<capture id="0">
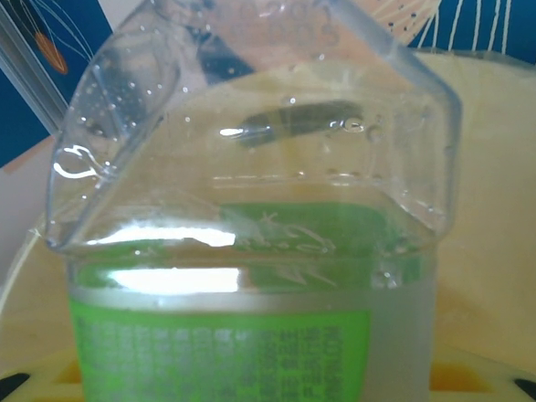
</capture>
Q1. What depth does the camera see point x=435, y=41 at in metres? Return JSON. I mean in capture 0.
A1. {"answer_m": 0.197}

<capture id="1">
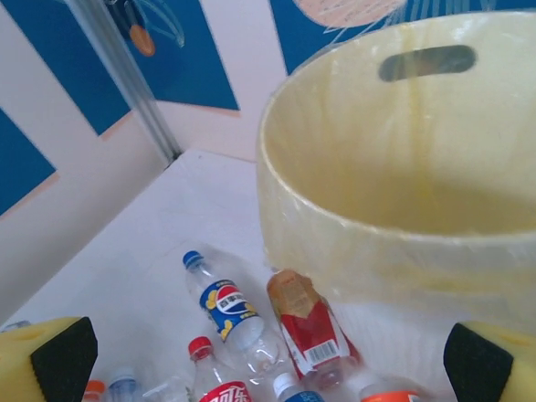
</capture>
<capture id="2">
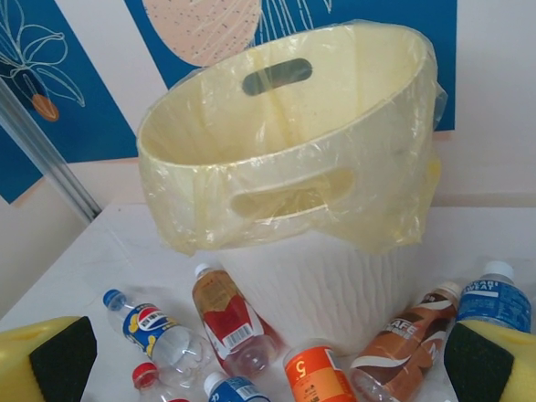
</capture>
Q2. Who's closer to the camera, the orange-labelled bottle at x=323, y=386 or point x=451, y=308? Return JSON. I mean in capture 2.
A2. {"answer": "orange-labelled bottle at x=323, y=386"}

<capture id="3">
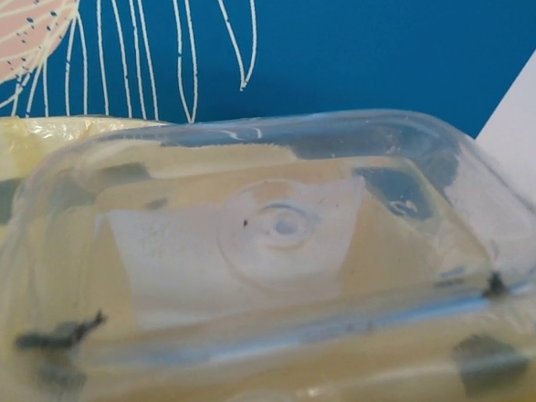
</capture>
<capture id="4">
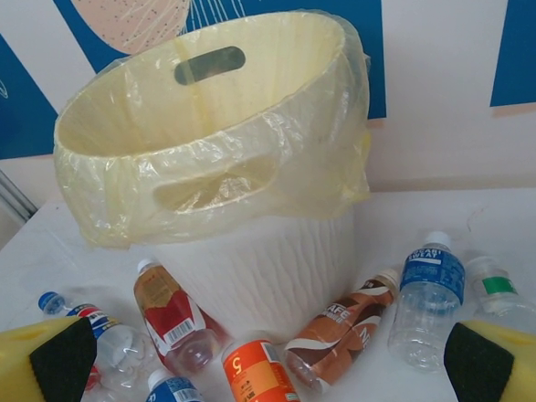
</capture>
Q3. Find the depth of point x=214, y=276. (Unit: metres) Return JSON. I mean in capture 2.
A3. {"answer_m": 0.491}

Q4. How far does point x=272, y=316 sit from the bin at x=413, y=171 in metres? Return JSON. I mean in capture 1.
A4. {"answer_m": 0.263}

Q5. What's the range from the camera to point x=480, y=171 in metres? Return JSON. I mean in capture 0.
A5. {"answer_m": 0.182}

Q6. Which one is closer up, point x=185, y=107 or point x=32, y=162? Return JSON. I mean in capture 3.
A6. {"answer": "point x=32, y=162"}

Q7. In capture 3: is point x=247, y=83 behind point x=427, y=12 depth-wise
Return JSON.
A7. {"answer": true}

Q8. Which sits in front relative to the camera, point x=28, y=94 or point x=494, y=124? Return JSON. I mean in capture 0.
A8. {"answer": "point x=494, y=124"}

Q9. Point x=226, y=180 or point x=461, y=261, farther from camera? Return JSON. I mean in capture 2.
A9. {"answer": "point x=461, y=261"}

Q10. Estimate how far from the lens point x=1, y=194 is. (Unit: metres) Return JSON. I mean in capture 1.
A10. {"answer_m": 0.620}

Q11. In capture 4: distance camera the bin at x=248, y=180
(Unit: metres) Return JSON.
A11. {"answer_m": 0.240}

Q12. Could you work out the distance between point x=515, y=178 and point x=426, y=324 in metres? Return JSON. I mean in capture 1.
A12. {"answer_m": 0.216}

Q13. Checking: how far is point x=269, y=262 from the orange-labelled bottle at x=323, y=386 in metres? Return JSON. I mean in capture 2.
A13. {"answer_m": 0.142}

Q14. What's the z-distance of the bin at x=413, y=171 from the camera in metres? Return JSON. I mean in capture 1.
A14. {"answer_m": 0.428}

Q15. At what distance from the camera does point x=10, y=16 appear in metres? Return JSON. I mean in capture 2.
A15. {"answer_m": 0.589}

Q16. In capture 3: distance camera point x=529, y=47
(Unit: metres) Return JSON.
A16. {"answer_m": 0.171}

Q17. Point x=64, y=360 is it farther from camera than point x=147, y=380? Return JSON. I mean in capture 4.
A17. {"answer": false}

